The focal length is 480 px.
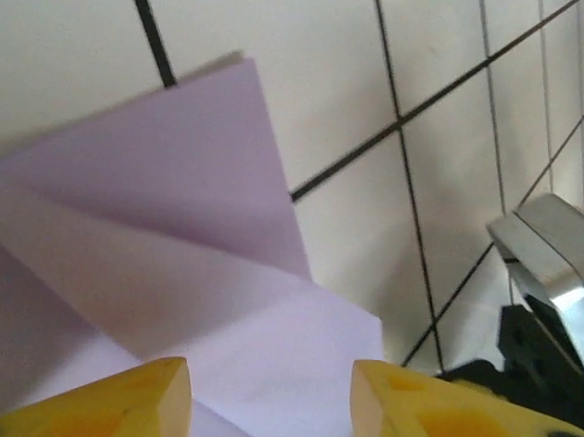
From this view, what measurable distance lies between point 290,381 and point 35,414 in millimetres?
97

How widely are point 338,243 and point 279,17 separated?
78 millimetres

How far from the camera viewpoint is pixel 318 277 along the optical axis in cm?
16.2

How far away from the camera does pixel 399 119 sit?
0.636ft

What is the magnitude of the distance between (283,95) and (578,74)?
1.206 feet

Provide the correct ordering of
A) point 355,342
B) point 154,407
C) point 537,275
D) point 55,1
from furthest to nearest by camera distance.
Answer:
point 355,342, point 537,275, point 55,1, point 154,407

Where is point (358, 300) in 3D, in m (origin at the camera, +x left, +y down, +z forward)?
(-0.025, 0.031, 0.182)

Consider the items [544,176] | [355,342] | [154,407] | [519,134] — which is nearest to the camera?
[154,407]

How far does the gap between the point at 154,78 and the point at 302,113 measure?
0.177ft

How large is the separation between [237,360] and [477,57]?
0.654 ft

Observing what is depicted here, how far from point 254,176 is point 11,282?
0.226 feet

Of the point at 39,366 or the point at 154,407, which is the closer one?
the point at 154,407

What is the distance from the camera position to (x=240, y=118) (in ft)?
0.43

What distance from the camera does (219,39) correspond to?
0.402ft

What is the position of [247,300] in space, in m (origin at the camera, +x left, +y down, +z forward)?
(0.013, 0.024, 0.138)

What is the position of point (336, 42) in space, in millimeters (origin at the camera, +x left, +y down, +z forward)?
(-15, -59, 159)

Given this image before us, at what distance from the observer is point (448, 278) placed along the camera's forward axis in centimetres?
24.2

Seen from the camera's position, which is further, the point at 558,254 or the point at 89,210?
the point at 558,254

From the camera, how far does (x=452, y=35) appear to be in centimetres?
22.4

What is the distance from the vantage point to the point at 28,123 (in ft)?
0.29

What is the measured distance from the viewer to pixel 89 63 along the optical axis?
0.10 meters

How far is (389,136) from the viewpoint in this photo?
189 millimetres

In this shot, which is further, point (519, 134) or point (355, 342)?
point (519, 134)
